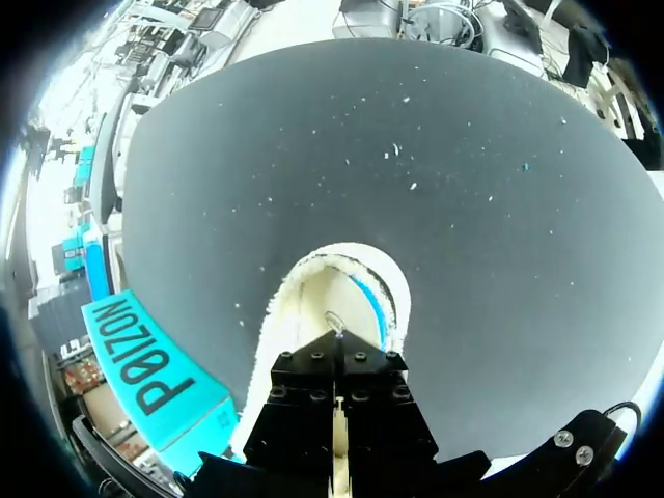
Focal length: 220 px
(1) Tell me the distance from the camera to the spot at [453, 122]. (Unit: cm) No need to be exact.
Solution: 10 centimetres
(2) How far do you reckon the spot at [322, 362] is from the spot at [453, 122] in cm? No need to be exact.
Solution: 15 centimetres
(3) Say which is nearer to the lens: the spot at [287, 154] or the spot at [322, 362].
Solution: the spot at [322, 362]
